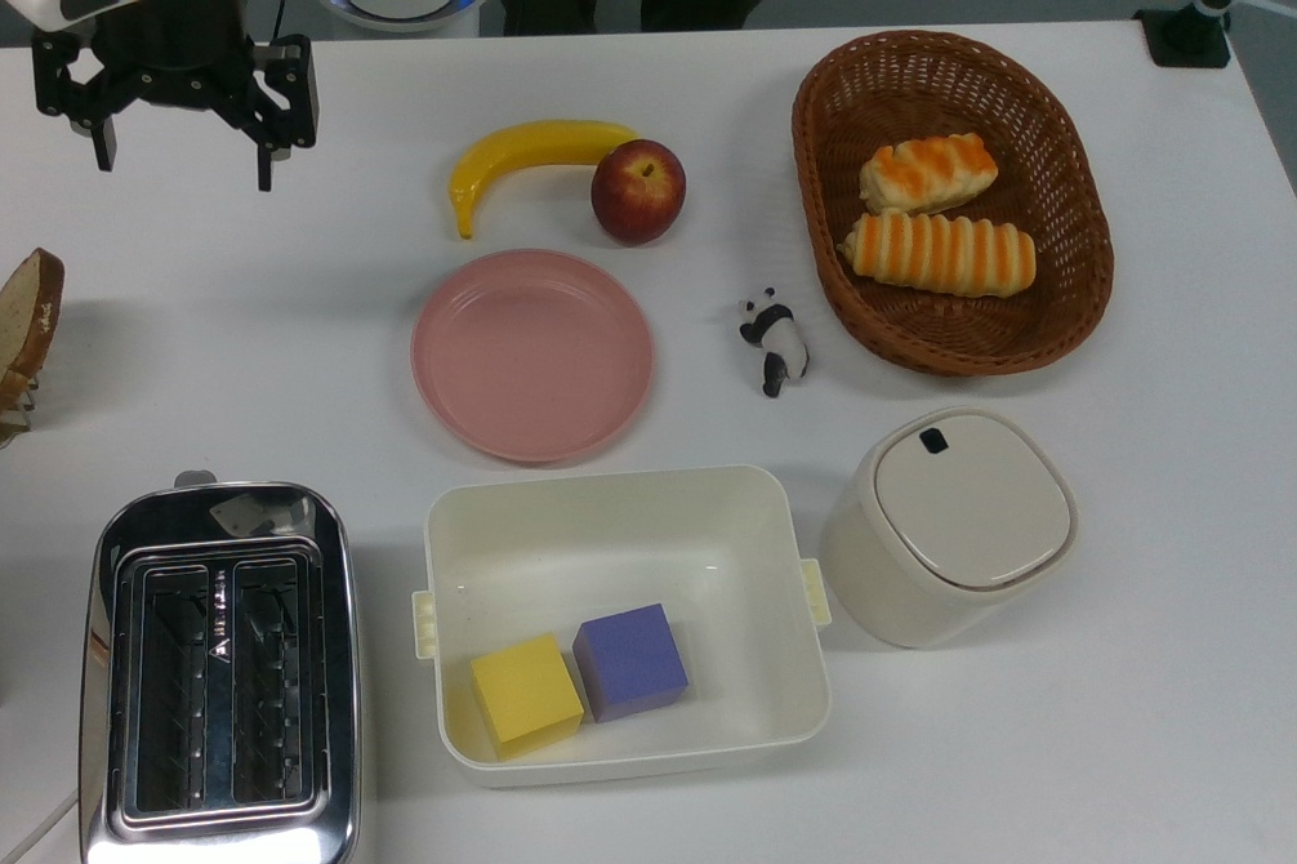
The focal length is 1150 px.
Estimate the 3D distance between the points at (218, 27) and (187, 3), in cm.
2.7
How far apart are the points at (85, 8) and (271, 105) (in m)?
0.166
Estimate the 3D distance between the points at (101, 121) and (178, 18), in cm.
13.0
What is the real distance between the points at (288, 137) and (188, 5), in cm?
11.9
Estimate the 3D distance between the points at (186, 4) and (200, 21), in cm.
1.4
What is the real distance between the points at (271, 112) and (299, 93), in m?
0.044
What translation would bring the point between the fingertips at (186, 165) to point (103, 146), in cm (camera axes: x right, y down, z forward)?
-4.0, -0.3, -3.1
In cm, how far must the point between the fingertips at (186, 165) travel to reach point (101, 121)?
5.8
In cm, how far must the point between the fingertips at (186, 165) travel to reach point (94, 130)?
5.9
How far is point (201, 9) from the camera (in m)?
0.552
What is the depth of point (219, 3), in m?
0.555
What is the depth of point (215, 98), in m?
0.623
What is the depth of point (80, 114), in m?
0.642
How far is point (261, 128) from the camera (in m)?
0.650
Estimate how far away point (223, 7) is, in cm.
56.1
